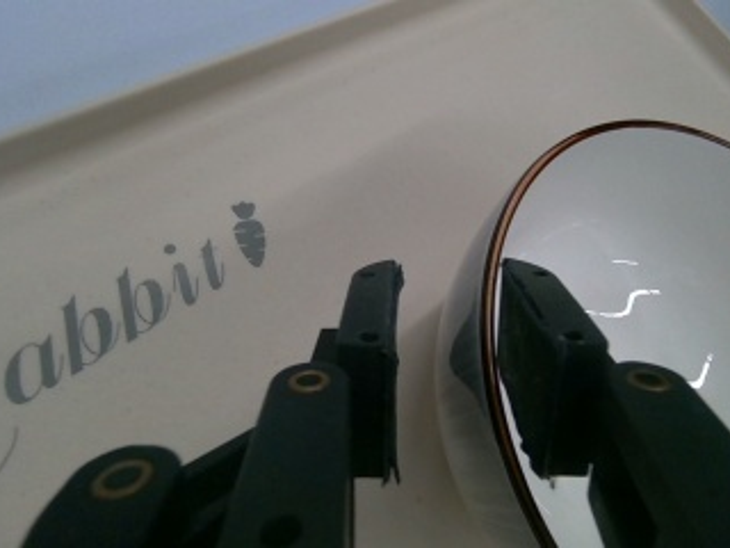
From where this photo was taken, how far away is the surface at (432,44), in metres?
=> 0.192
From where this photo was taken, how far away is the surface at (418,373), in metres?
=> 0.143
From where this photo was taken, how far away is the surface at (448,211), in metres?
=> 0.166
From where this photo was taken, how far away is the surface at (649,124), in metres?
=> 0.110
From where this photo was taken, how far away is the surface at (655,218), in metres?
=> 0.131
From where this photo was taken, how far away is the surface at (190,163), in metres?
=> 0.148
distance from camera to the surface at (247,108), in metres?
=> 0.159
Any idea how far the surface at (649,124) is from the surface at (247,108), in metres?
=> 0.115
